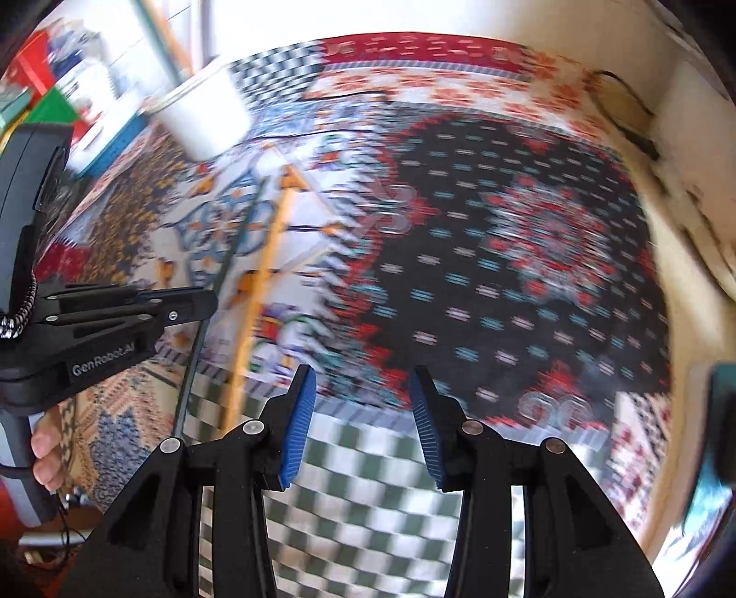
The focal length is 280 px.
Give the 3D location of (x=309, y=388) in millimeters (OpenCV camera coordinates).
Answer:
(-19, 33, 106)

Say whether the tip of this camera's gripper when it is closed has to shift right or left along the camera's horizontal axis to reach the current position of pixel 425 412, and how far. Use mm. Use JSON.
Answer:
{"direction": "right", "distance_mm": 21}

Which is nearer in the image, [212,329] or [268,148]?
[212,329]

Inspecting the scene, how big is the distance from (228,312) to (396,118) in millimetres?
204

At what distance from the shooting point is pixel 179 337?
17.4cm

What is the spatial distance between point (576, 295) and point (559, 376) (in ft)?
0.169

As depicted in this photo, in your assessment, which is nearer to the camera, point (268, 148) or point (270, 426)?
point (270, 426)

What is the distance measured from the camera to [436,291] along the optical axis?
0.154m

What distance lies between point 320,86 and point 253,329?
10.55 inches

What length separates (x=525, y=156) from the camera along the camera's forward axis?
0.174 metres

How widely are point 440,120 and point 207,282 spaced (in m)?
0.227

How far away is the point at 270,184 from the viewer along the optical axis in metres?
0.202

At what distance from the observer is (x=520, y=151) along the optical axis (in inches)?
6.94

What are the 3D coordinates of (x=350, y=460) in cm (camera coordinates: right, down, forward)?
(-0.5, 8.2, 13.4)

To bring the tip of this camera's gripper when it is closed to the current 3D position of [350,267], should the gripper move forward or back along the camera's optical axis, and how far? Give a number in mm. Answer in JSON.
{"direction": "forward", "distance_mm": 38}

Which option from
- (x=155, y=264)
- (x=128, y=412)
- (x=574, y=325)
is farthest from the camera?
(x=155, y=264)

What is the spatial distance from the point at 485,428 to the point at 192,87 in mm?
311

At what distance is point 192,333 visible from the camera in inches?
6.81

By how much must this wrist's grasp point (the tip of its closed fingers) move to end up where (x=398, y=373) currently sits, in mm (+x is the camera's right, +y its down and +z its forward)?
(19, 0, 15)

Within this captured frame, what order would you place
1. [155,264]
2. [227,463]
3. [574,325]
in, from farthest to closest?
[155,264], [574,325], [227,463]

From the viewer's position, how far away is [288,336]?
0.527 ft

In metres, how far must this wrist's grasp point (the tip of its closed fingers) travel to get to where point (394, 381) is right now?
0.023

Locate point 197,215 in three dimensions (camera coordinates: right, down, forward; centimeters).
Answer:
(-14.0, -7.6, 20.8)

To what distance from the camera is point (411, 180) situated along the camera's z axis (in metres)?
0.181

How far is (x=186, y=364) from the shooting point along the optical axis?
0.547ft

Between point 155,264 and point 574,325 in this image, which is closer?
point 574,325

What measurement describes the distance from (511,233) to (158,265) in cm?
27.5
